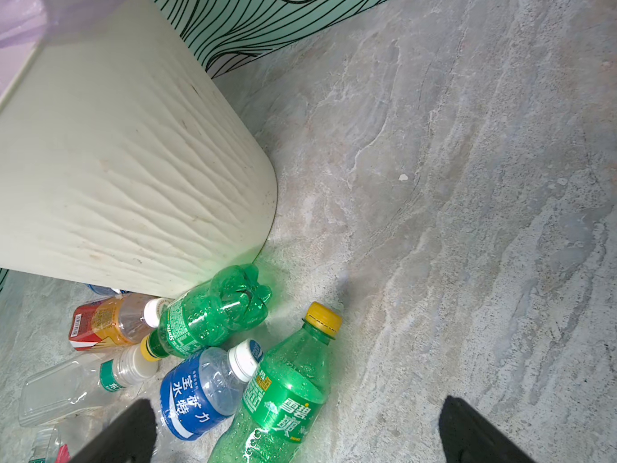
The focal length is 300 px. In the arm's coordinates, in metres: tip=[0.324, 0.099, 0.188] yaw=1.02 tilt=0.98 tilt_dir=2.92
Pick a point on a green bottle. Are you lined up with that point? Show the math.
Green bottle: at (285, 397)
Going straight down, the gripper lands at: (392, 401)
Gap right in the picture: about -0.068 m
Gap up in the picture: about 0.004 m
Picture right, in the arm's axes = (cos(yaw), sin(yaw)) = (cos(1.02), sin(1.02)) = (0.523, 0.852)
Picture up, in the arm's axes = (-sin(yaw), cos(yaw)) = (-0.852, 0.523)
Move = gap right * picture right + gap up * picture up = -0.068 * (0.523, 0.852) + 0.004 * (-0.852, 0.523) = (-0.039, -0.056) m
Goal = tip + move = (0.324, 0.099) + (-0.039, -0.056) = (0.285, 0.043) m
Distance to move = sqrt((-0.039)^2 + (-0.056)^2) = 0.068 m
Lined up (within 0.02 m)? 0.068 >= 0.02, so no
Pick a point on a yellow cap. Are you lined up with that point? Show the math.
Yellow cap: at (321, 316)
Going straight down, the gripper lands at: (392, 401)
Gap right in the picture: about -0.042 m
Gap up in the picture: about 0.060 m
Picture right, in the arm's axes = (cos(yaw), sin(yaw)) = (cos(1.02), sin(1.02)) = (0.523, 0.852)
Picture up, in the arm's axes = (-sin(yaw), cos(yaw)) = (-0.852, 0.523)
Move = gap right * picture right + gap up * picture up = -0.042 * (0.523, 0.852) + 0.060 * (-0.852, 0.523) = (-0.073, -0.004) m
Goal = tip + move = (0.324, 0.099) + (-0.073, -0.004) = (0.251, 0.095) m
Distance to move = sqrt((-0.073)^2 + (-0.004)^2) = 0.073 m
Lined up (within 0.02 m)? 0.073 >= 0.02, so no
